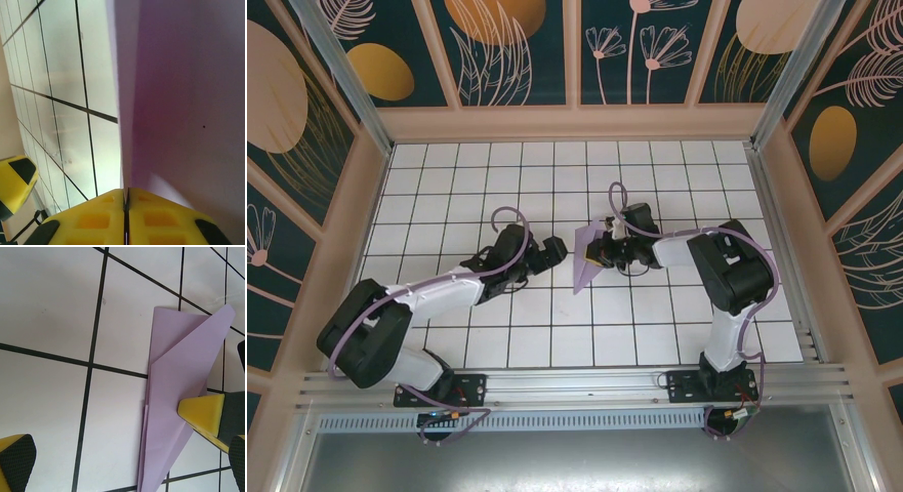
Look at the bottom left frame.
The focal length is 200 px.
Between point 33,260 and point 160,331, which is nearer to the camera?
point 33,260

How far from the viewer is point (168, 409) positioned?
20.3 centimetres

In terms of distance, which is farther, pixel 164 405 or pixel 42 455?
pixel 164 405

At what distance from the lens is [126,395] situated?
18.0 centimetres

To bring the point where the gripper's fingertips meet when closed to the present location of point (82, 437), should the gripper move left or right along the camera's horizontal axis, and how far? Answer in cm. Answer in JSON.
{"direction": "left", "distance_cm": 3.5}

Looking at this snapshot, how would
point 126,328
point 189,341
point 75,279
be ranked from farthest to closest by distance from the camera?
point 189,341 → point 126,328 → point 75,279

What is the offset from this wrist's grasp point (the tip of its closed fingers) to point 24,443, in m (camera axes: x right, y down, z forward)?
(-0.047, -0.003, -0.006)

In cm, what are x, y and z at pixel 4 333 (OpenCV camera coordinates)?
(-7.4, -2.3, 12.9)

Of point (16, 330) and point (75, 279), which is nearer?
point (16, 330)

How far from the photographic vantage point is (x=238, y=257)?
0.327 m

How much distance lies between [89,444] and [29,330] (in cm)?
9.4

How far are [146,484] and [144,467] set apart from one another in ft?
0.053

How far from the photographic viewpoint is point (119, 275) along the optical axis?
0.601 ft

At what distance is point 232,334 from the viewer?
297 mm

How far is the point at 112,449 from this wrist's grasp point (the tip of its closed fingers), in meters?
0.082

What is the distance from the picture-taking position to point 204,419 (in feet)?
0.539

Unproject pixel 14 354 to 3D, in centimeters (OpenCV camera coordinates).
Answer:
(-6.9, -1.0, 13.1)

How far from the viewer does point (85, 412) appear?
0.513 ft

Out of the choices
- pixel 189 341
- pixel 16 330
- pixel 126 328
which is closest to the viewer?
pixel 16 330

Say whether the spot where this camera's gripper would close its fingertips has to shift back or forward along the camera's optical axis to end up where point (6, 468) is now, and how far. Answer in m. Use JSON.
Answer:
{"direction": "back", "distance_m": 0.017}

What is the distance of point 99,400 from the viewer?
0.538ft

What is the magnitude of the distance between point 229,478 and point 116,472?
0.627 feet

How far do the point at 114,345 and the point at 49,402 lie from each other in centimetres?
7.1

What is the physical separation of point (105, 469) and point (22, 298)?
14.1cm

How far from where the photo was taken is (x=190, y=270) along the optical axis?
9.75 inches

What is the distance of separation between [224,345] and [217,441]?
0.545 feet

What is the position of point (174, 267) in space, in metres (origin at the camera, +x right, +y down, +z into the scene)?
(0.060, -0.118, 0.229)
